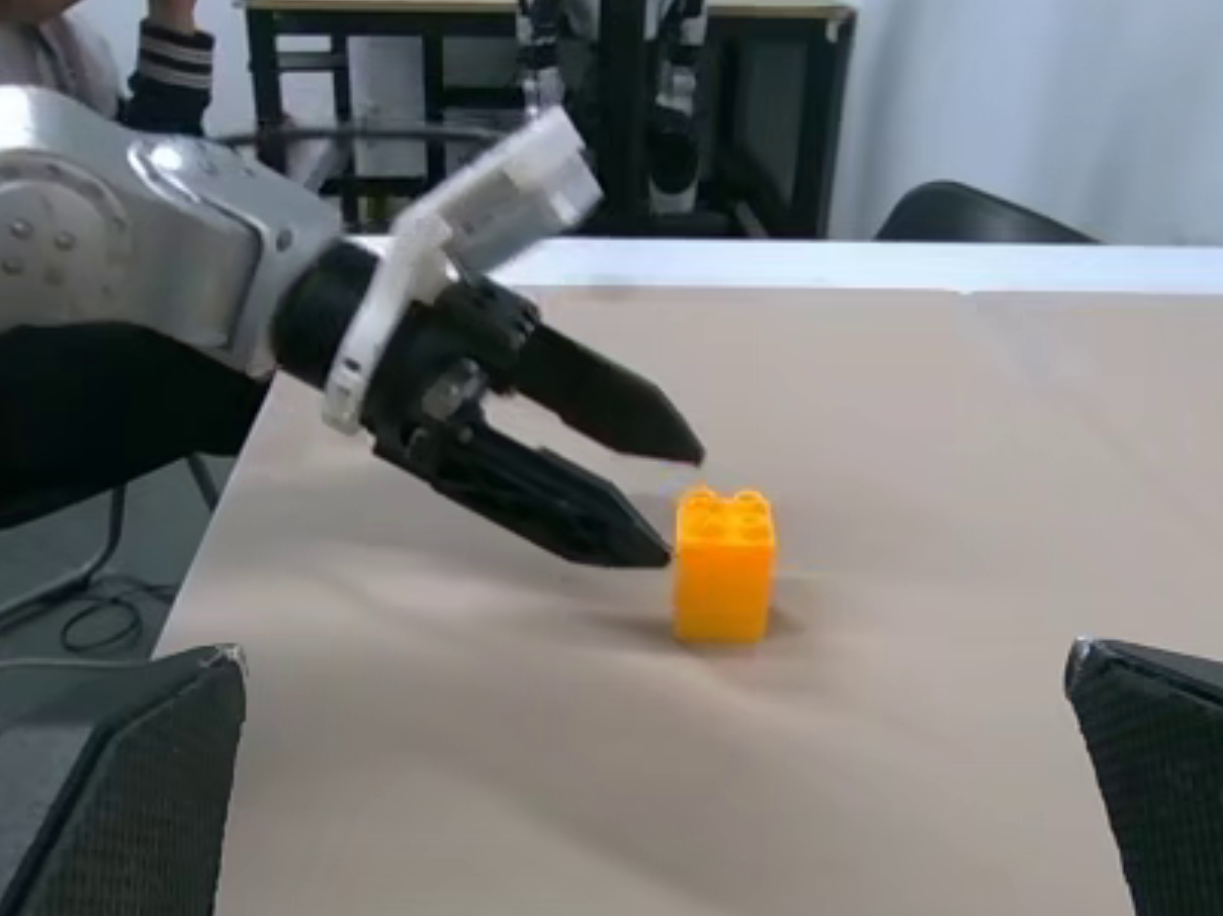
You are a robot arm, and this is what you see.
### How wide do my fingers need to spread to hold the yellow-orange cube seen at x=726, y=535?
roughly 0.030 m

### Estimate the actual length of the yellow-orange cube seen at x=726, y=535.
roughly 0.044 m

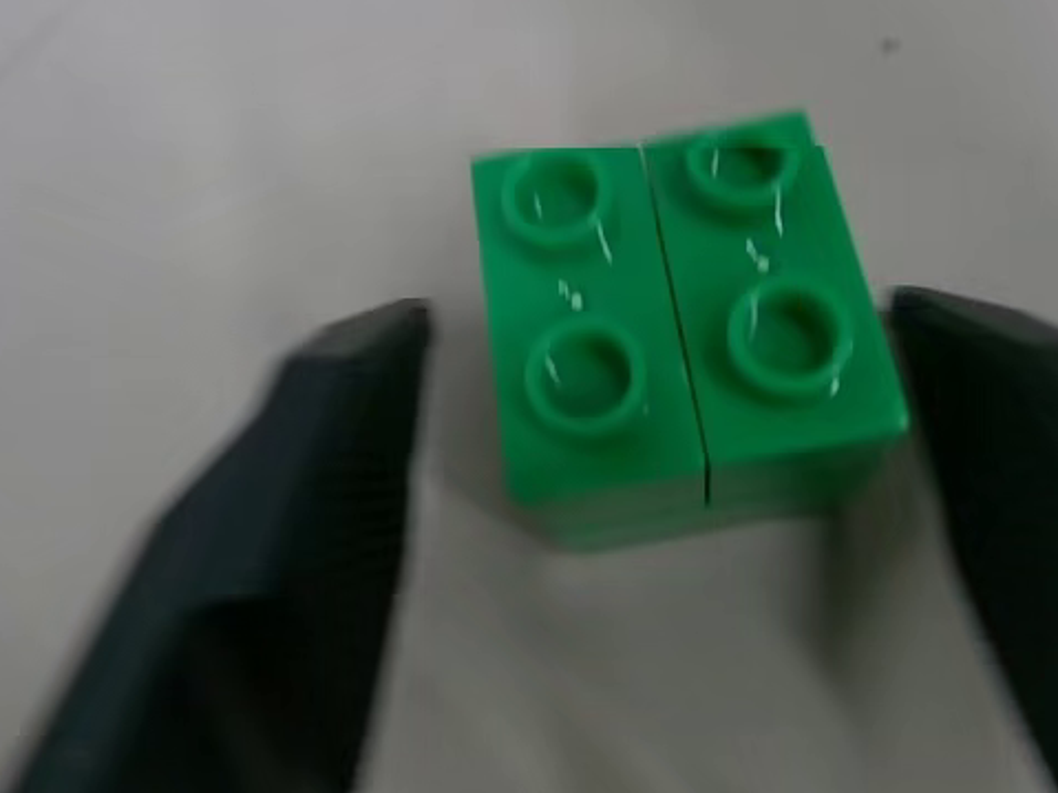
### How wide do my fingers need to spread to hold the green cube seen at x=601, y=447?
roughly 0.018 m

### Estimate the actual length of the green cube seen at x=601, y=447.
roughly 0.041 m

